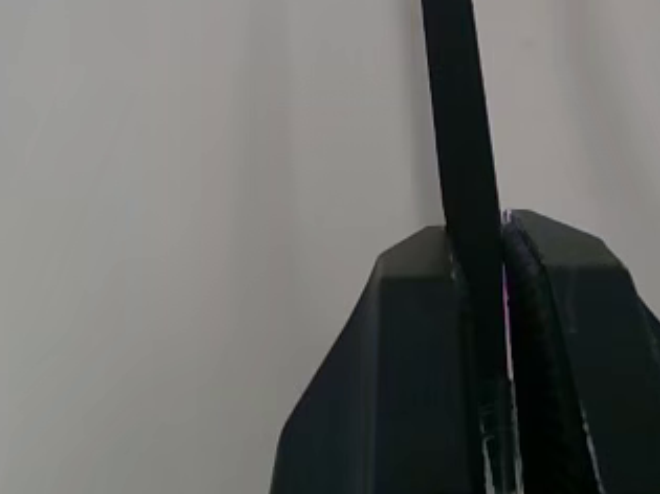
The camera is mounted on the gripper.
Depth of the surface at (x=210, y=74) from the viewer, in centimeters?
Roughly 19.5 centimeters
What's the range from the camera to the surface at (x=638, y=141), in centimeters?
Roughly 15.6 centimeters
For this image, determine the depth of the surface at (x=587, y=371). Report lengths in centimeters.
Roughly 6.7 centimeters
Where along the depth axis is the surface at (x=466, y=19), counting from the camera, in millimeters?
Roughly 103 millimeters
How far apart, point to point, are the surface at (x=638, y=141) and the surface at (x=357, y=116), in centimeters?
Roughly 5.9 centimeters
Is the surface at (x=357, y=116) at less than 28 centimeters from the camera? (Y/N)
Y
